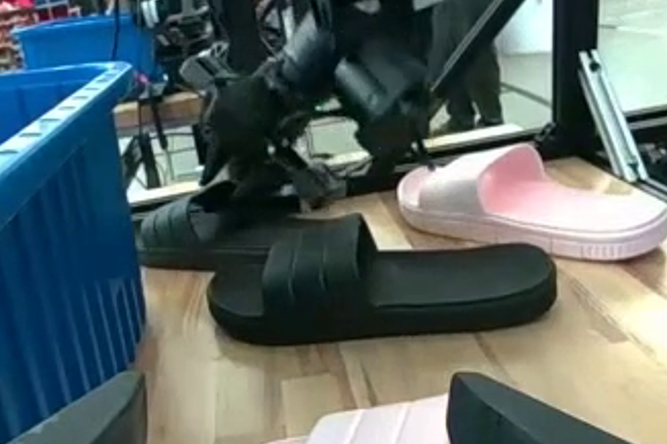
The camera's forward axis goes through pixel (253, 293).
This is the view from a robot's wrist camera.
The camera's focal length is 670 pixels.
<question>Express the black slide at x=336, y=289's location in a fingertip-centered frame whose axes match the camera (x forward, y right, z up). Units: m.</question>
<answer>(0.340, 0.047, 0.021)</answer>
